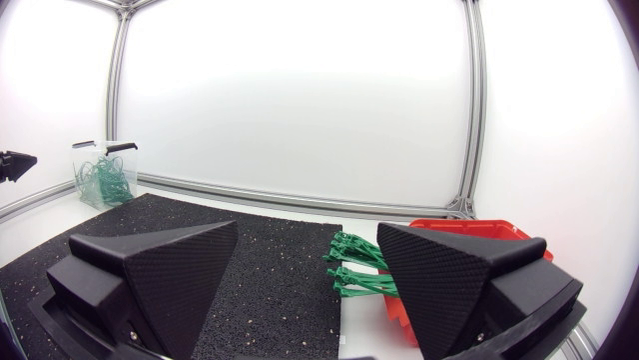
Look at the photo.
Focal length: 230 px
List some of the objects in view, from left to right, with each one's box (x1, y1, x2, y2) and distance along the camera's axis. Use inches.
1. black speckled mat: [0, 195, 341, 359]; 10.8 in
2. green cable tie: [333, 283, 378, 297]; 8.4 in
3. red plastic bin: [384, 219, 553, 346]; 10.5 in

